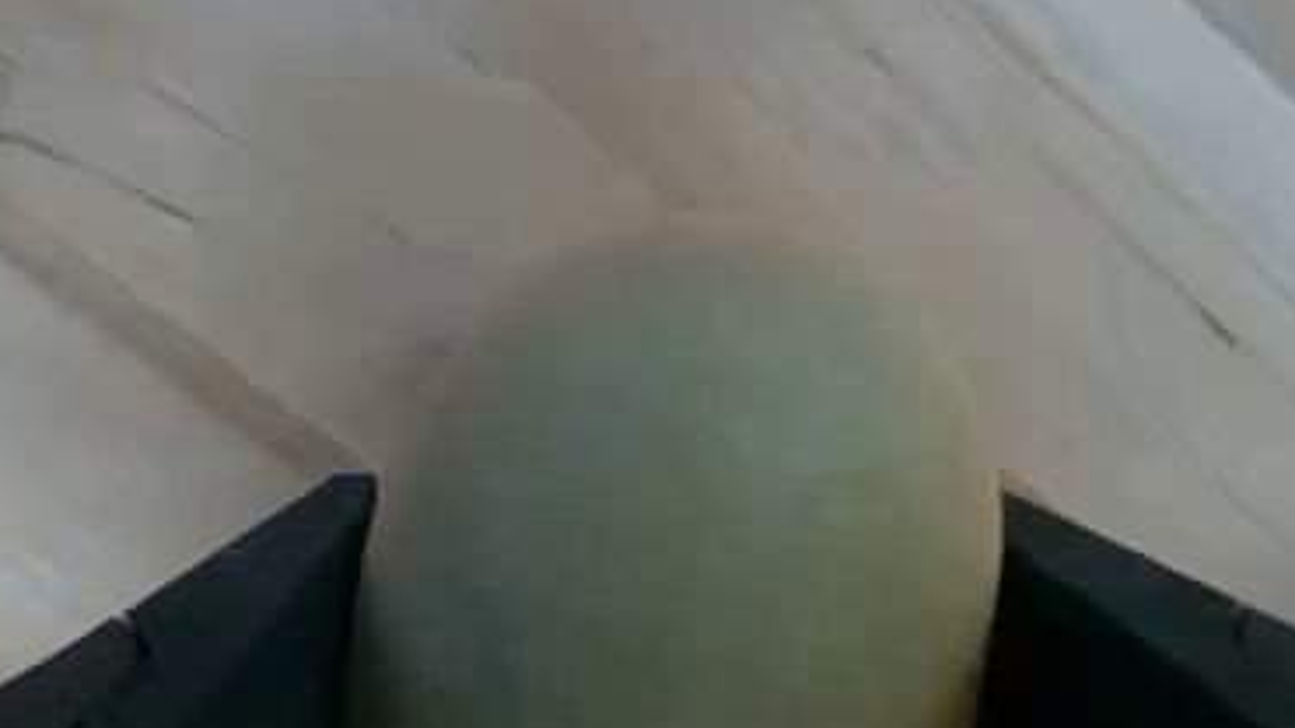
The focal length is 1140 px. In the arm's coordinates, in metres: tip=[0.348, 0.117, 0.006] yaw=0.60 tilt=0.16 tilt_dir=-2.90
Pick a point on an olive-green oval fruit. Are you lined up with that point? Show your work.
Olive-green oval fruit: pixel (666, 575)
Where the gripper would land: (660, 506)
Error right in the image ~ 0.002 m
Error up in the image ~ 0.011 m, ignoring height (the point only appears below the landing spot because of the viewpoint)
Image right, in the arm's axes = (cos(yaw), sin(yaw)) = (cos(0.60), sin(0.60)) = (0.825, 0.565)
Image up, in the arm's axes = (-sin(yaw), cos(yaw)) = (-0.565, 0.825)
Move = error right * image right + error up * image up = 0.002 * (0.825, 0.565) + 0.011 * (-0.565, 0.825) = (-0.005, 0.010) m
Target = tip + move = (0.348, 0.117) + (-0.005, 0.010) = (0.343, 0.127) m
Length of the move = sqrt((-0.005)**2 + 0.010**2) = 0.011 m
Lined up (within 0.02 m)? 0.011 < 0.02, so yes
